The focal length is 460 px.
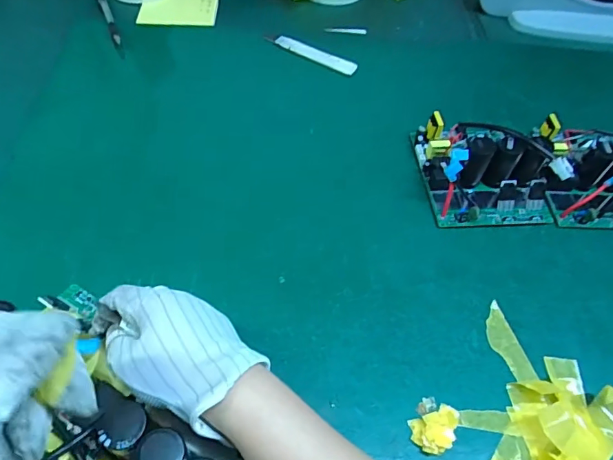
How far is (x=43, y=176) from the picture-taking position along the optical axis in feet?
1.540

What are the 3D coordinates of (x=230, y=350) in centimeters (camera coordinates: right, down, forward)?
(-4.9, 7.7, 29.3)

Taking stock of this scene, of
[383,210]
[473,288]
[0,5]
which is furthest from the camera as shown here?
[0,5]

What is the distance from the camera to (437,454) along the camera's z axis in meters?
0.331

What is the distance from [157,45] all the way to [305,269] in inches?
15.91

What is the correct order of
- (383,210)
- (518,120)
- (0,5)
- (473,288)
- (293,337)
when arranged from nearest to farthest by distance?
1. (293,337)
2. (473,288)
3. (383,210)
4. (518,120)
5. (0,5)

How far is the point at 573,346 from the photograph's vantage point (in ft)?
1.294

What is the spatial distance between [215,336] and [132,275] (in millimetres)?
146

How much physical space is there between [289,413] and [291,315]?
13.3 centimetres

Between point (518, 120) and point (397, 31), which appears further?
point (397, 31)

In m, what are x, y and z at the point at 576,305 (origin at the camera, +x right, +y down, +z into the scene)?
(0.246, 0.069, 0.419)

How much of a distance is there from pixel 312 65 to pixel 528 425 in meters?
0.482

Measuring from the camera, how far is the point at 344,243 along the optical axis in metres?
0.451

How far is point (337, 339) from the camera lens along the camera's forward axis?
386mm

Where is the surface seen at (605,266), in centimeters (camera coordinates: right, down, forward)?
(29.3, 3.6, 45.1)

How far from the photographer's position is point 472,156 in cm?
46.2

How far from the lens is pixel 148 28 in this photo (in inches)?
25.18

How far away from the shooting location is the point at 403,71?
63.2 centimetres

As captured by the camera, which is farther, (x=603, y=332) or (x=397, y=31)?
(x=397, y=31)

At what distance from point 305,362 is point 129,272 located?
0.177 metres

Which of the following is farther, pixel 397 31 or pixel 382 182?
pixel 397 31

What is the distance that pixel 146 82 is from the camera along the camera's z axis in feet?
1.930

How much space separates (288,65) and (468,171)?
0.935ft
